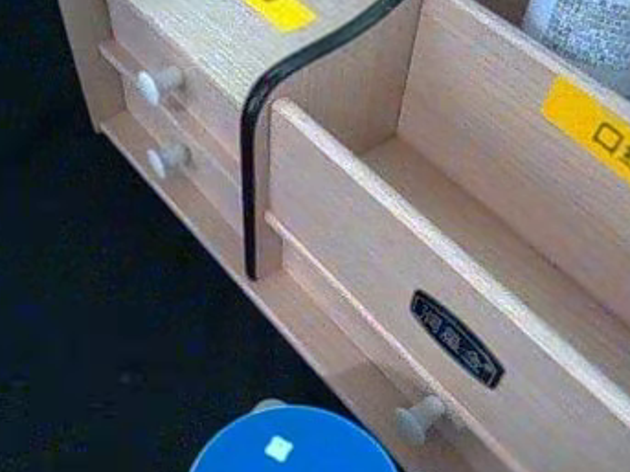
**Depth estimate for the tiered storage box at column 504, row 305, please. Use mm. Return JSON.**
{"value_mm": 165}

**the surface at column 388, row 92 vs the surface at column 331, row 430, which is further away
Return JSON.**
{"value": "surface at column 388, row 92"}

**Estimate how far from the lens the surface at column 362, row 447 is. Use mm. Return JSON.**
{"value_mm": 180}

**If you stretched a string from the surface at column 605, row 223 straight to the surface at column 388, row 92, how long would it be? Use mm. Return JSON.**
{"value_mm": 78}

